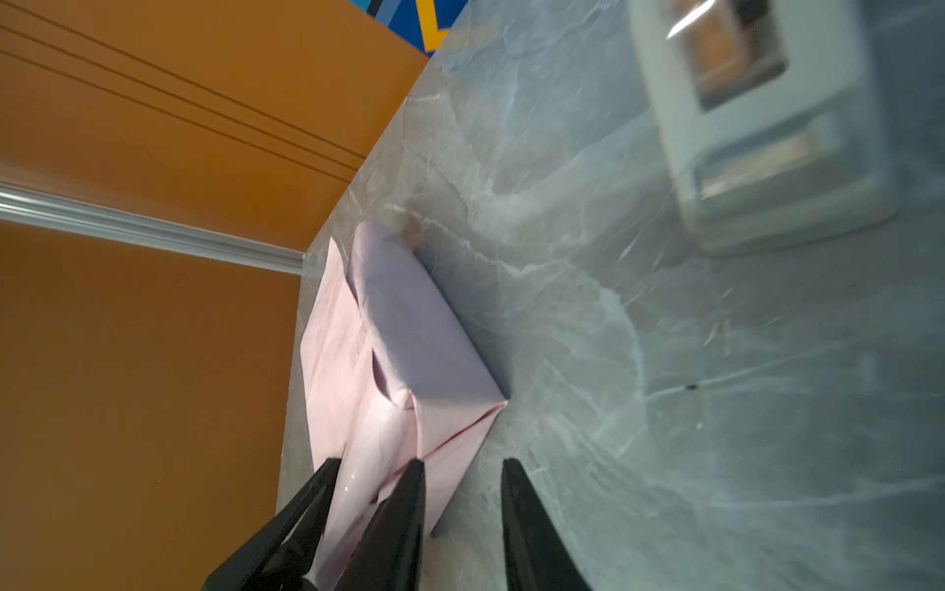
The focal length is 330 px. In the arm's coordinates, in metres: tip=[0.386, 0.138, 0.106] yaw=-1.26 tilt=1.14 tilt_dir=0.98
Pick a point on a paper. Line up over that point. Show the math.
Paper: at (405, 399)
Where the gripper would land: (628, 449)
Error right in the picture ≈ -0.063 m
Error up in the picture ≈ 0.021 m
Picture right, in the arm's axes = (cos(yaw), sin(yaw)) = (cos(-1.26), sin(-1.26)) = (0.306, -0.952)
Picture up, in the arm's axes = (-sin(yaw), cos(yaw)) = (0.952, 0.306)
Move = error right · picture right + error up · picture up = -0.063 · (0.306, -0.952) + 0.021 · (0.952, 0.306) = (0.001, 0.066) m
Target = tip + move = (0.386, 0.138) + (0.001, 0.066) = (0.387, 0.204) m
Distance to move = √(0.001² + 0.066²) = 0.066 m
Already lined up (within 0.02 m)? 0.066 ≥ 0.02, so no
